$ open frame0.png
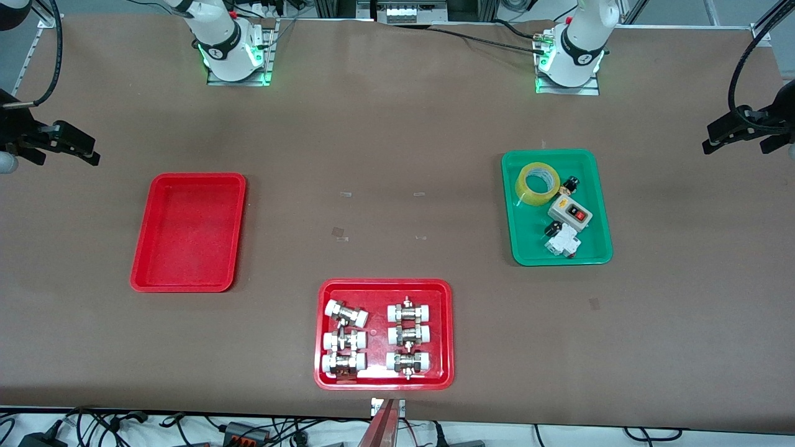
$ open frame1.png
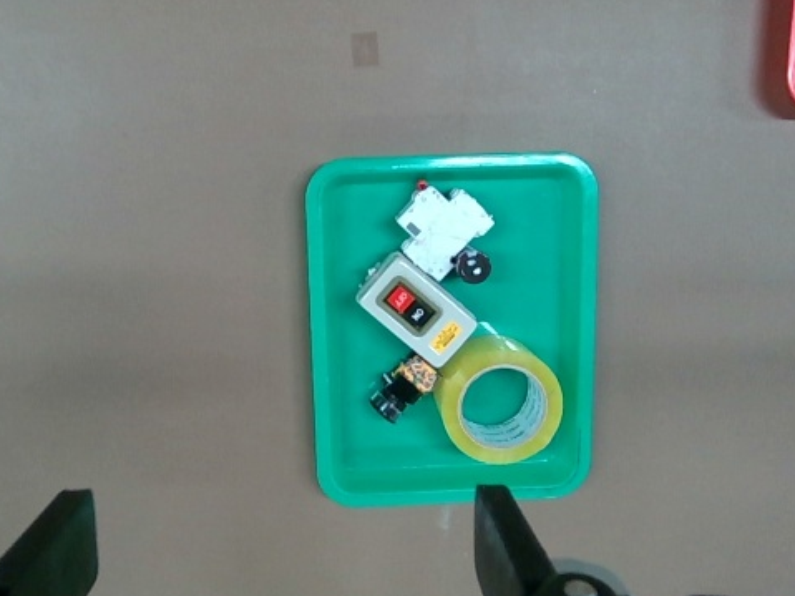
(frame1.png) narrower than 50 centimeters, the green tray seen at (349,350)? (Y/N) Y.
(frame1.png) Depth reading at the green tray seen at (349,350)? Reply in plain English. The depth of the green tray seen at (349,350) is 62.4 centimeters.
